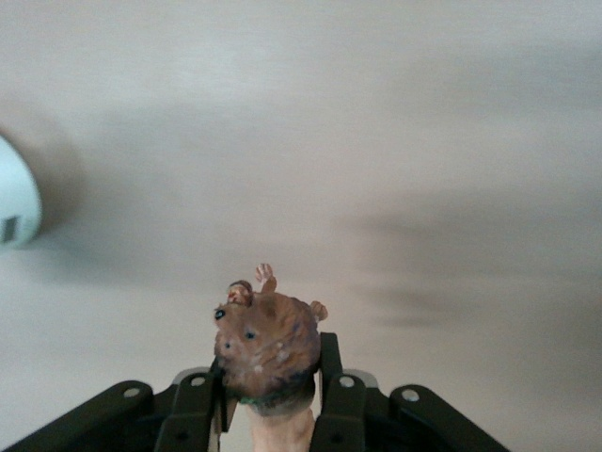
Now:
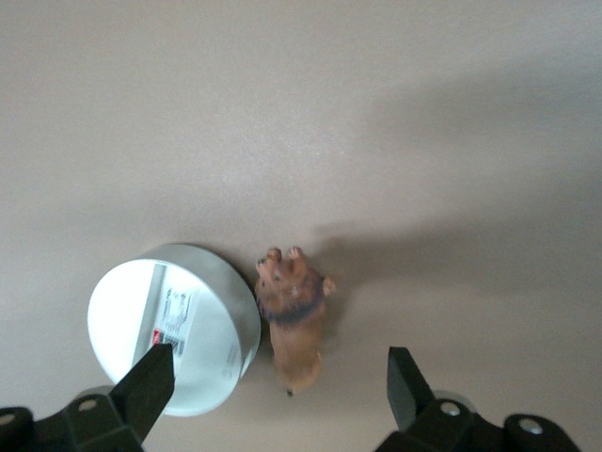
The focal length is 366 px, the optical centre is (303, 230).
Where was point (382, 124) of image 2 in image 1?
[109, 24]
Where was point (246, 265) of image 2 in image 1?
[19, 141]
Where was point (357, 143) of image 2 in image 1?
[92, 39]
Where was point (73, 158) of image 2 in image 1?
out of view
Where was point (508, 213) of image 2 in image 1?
[209, 120]
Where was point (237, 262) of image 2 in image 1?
[12, 137]
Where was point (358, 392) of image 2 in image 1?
[116, 262]
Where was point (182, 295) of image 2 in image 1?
out of view
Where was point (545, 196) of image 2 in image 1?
[235, 108]
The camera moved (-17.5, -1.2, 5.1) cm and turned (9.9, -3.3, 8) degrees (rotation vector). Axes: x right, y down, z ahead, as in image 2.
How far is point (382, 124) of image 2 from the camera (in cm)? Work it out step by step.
In image 1: (109, 24)
Lens distortion: small
Without the rotation = (109, 24) rotated by (-9.9, 3.3, -8) degrees = (128, 129)
Parallax in x = 128 - 382 = -254 px
Pixels from centre = 128 - 303 = -175 px
Depth = (focal length · move right - pixels from centre · move ahead) / parallax = (366 · (-17.5) - (-175) · 5.1) / (-254) = (-6405 - (-892.5)) / (-254) = -5512.5 / (-254) = 21.7 cm
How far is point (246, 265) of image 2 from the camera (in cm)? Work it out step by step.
In image 1: (19, 141)
Lens distortion: small
Without the rotation = (19, 141) rotated by (-9.9, 3.3, -8) degrees = (51, 244)
Parallax in x = 51 - 246 = -195 px
Pixels from centre = 51 - 303 = -252 px
Depth = (focal length · move right - pixels from centre · move ahead) / parallax = (366 · (-17.5) - (-252) · 5.1) / (-195) = (-6405 - (-1285.2)) / (-195) = -5119.8 / (-195) = 26.3 cm
